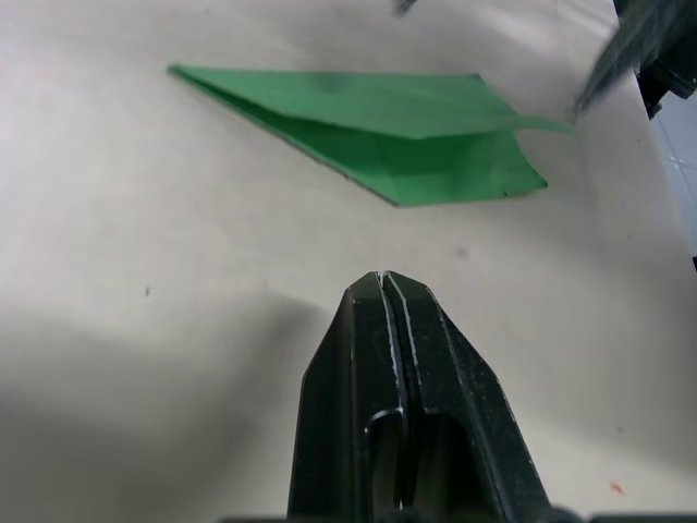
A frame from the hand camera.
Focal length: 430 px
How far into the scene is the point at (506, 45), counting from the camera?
24.2cm

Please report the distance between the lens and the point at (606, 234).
18.0cm

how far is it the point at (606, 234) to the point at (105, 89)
19.8cm

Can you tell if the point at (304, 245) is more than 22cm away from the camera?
no

